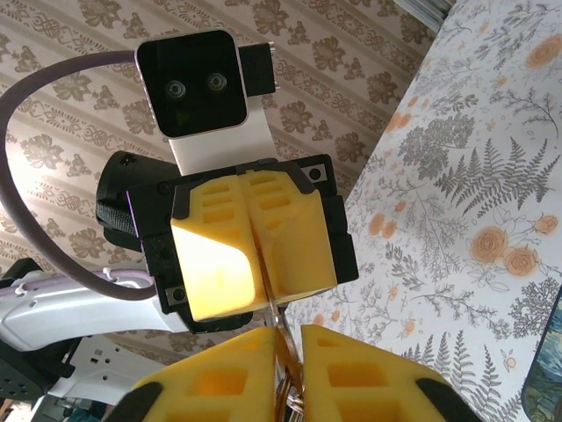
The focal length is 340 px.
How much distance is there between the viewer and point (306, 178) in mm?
132

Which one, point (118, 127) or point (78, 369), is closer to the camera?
point (78, 369)

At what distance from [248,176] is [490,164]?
362 mm

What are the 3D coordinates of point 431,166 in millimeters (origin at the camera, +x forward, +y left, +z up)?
(493, -214, 64)

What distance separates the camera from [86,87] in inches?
24.73

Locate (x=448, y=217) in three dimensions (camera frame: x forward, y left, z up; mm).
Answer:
(422, -204, -9)

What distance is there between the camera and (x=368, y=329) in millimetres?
470

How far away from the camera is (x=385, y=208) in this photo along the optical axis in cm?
55.6

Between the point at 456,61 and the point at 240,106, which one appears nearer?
the point at 240,106

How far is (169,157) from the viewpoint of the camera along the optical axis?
68.7cm

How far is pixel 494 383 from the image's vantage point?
0.291m

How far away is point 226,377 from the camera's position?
2.81 inches

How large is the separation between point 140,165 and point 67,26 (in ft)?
1.800

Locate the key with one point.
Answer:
(279, 328)

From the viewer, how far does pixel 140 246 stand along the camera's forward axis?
0.861ft

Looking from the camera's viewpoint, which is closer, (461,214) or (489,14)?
(461,214)

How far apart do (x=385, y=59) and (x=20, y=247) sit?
0.838m

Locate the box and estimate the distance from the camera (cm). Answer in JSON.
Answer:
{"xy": [546, 352], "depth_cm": 20.0}

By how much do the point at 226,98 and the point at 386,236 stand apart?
16.49 inches
